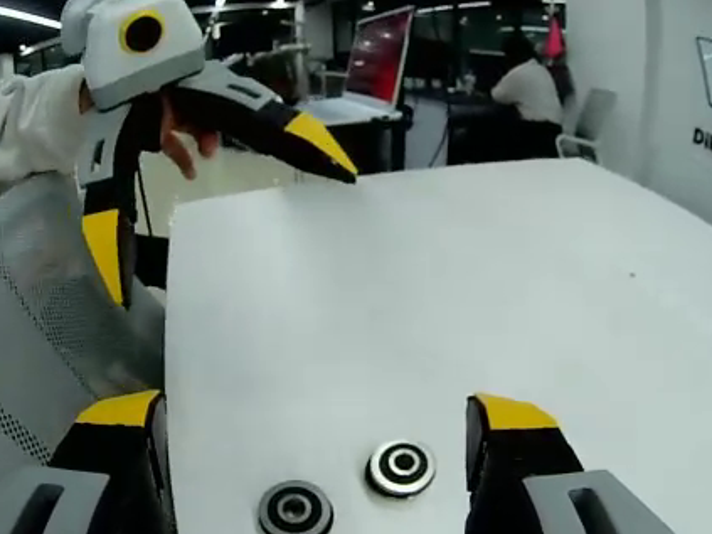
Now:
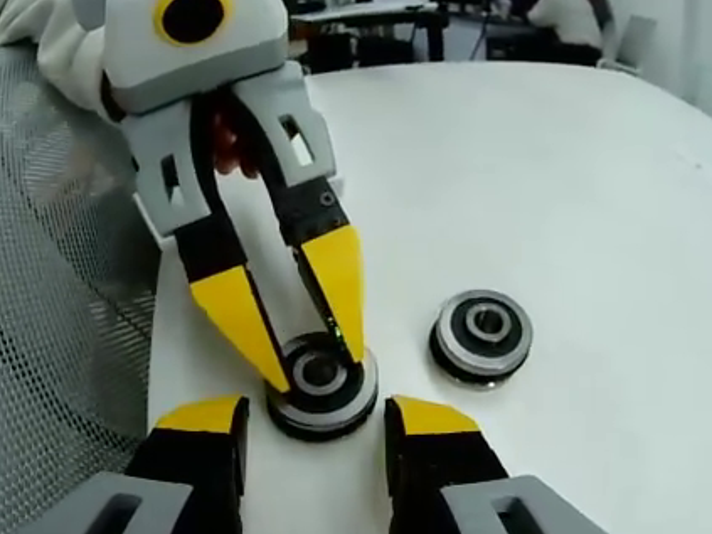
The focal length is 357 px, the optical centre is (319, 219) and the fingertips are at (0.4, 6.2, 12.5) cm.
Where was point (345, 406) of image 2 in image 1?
[312, 527]
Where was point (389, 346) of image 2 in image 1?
[339, 473]
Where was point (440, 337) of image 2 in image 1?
[372, 472]
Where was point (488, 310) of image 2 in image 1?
[404, 454]
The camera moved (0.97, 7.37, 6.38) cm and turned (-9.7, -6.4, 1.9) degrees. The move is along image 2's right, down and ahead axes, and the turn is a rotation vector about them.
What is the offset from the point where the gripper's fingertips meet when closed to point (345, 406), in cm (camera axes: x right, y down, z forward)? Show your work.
In image 1: (312, 527)
Lens distortion: too large to triangulate
Depth ≈ 11.0 cm
Right of the camera ≈ 0.9 cm
Down from the camera ≈ 6.4 cm
From the fingertips = (right, down, depth) − fingertips = (0.9, 6.4, 11.0) − (0.4, 6.2, 12.5) = (0.5, 0.2, -1.5) cm
Between the fingers? yes
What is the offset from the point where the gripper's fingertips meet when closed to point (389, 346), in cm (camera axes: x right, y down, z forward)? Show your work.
In image 1: (339, 473)
Lens distortion: too large to triangulate
Depth ≈ 14.9 cm
Right of the camera ≈ 3.1 cm
Down from the camera ≈ 5.6 cm
From the fingertips = (right, down, depth) − fingertips = (3.1, 5.6, 14.9) − (0.4, 6.2, 12.5) = (2.7, -0.6, 2.4) cm
Between the fingers? no
